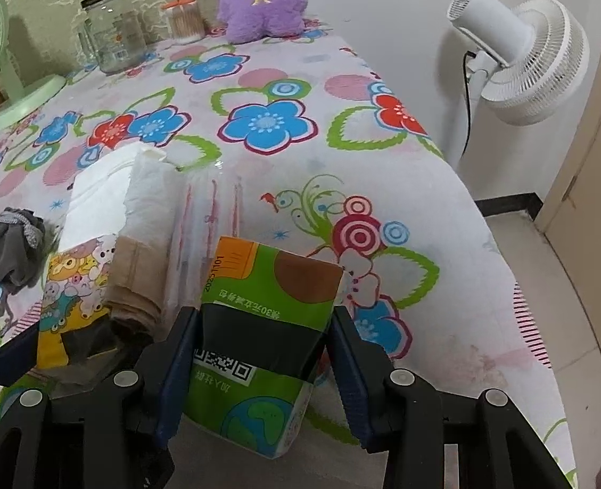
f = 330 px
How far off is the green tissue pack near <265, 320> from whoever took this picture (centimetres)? About 10.8 centimetres
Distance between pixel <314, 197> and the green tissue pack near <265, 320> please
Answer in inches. About 4.2 inches
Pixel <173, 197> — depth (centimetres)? About 16.5 centimetres
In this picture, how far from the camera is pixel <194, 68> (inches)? About 14.1 inches
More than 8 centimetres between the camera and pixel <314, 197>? Yes
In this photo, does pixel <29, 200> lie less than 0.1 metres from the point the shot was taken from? No
